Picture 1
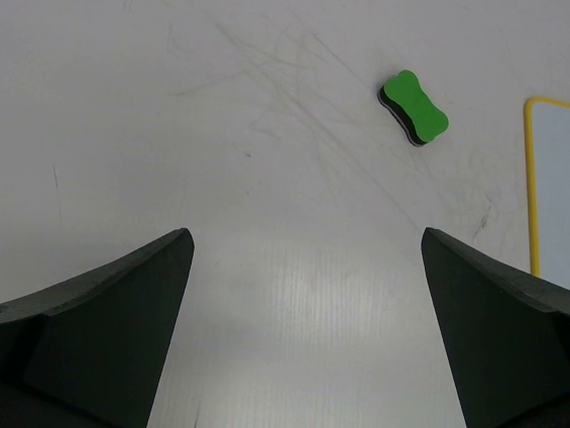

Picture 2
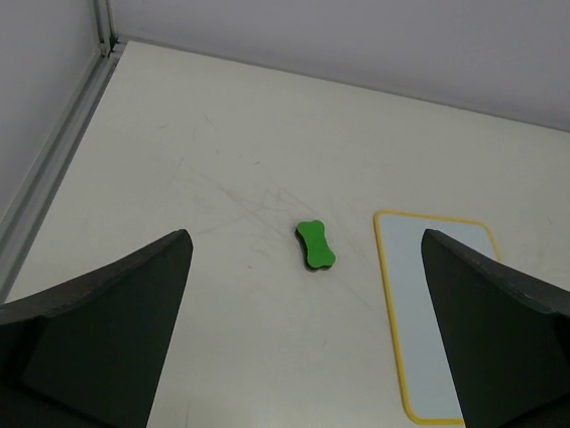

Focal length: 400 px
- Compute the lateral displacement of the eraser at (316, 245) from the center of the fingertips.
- right: 0.010 metres
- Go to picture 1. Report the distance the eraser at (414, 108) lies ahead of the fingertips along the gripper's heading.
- 0.223 metres
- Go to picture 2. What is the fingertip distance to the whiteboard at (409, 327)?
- 0.430 metres
